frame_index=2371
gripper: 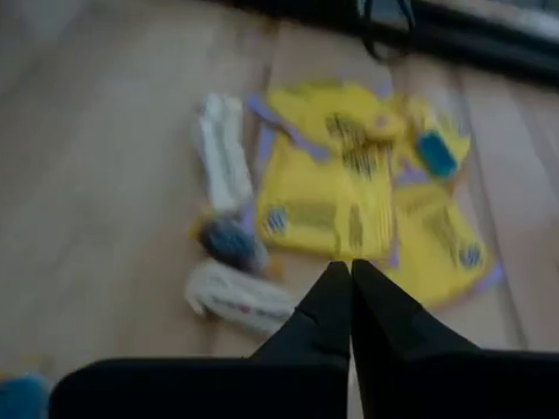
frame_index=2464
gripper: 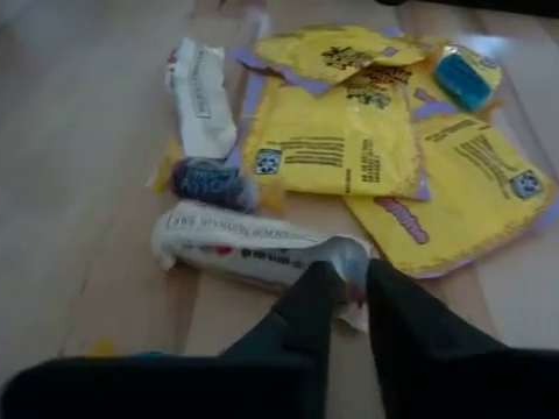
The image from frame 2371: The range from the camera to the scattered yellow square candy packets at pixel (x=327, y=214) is 19 cm.
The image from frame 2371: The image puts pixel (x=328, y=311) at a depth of 7 cm.
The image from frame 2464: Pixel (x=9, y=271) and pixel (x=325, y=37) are 17 cm apart.
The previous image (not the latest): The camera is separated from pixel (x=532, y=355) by 3 cm.
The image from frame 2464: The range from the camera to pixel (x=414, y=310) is 7 cm.
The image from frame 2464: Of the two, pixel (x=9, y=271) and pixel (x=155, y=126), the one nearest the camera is pixel (x=9, y=271).
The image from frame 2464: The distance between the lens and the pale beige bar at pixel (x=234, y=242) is 11 cm.
